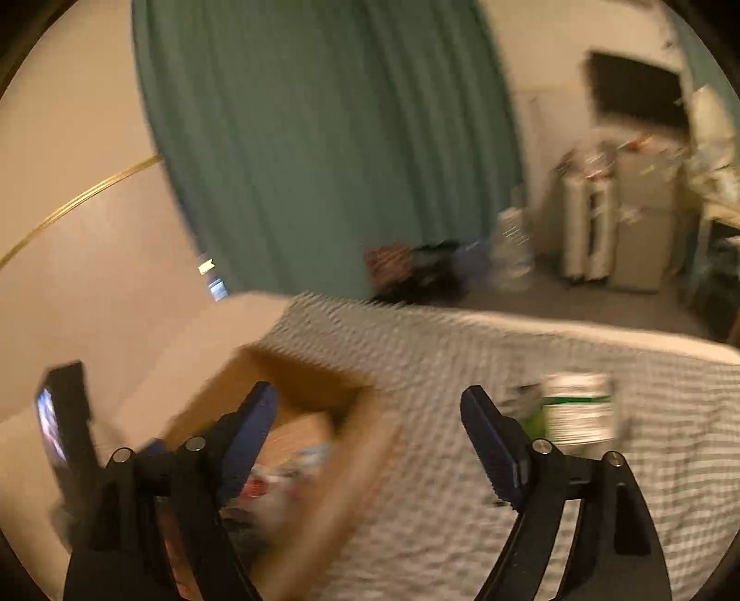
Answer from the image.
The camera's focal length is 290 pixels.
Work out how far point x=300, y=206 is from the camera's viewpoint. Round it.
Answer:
1.23 m
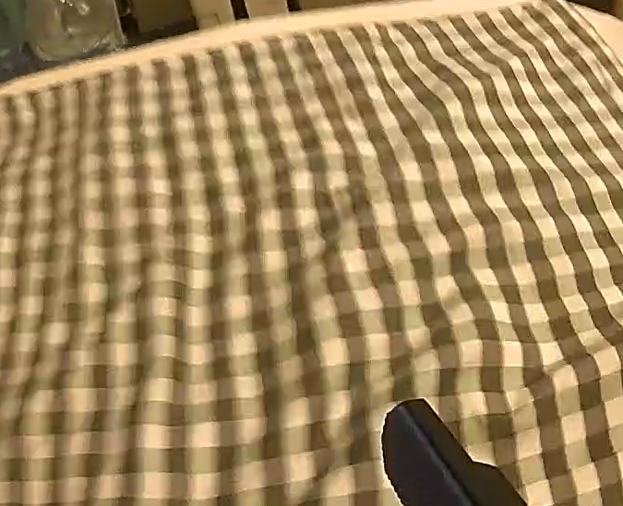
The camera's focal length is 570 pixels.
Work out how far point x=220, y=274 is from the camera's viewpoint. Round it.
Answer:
0.26 m
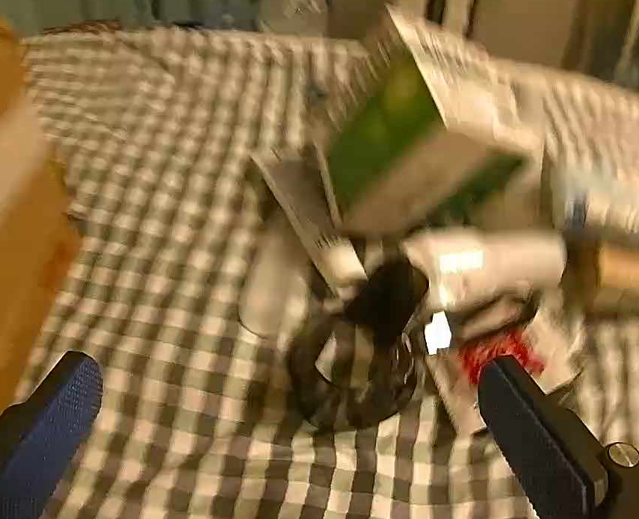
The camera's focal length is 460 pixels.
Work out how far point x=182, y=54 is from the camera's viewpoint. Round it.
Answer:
0.37 m
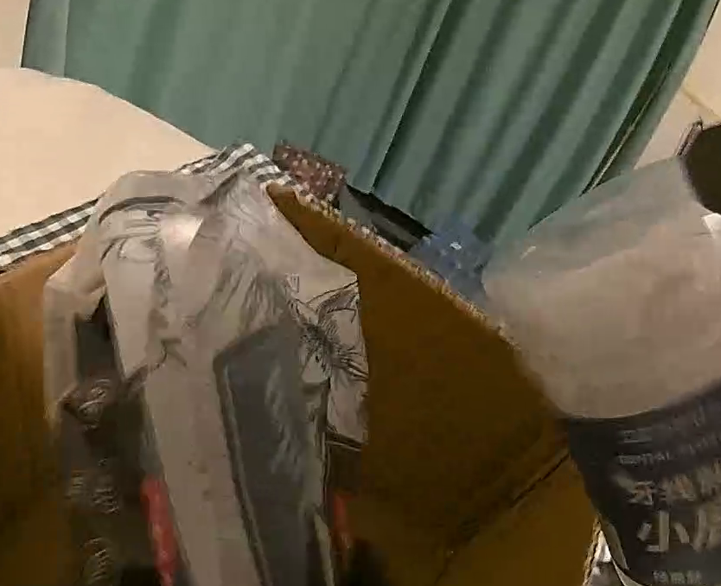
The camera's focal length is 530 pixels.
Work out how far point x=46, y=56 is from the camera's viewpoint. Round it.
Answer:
0.69 m
